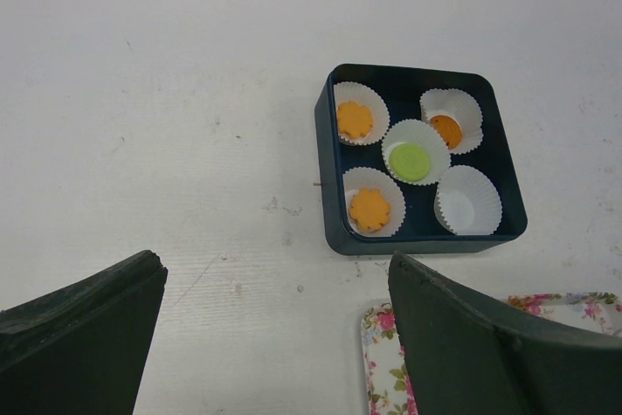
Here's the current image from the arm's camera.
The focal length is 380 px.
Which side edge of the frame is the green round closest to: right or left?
right
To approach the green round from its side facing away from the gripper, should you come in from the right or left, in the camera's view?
right
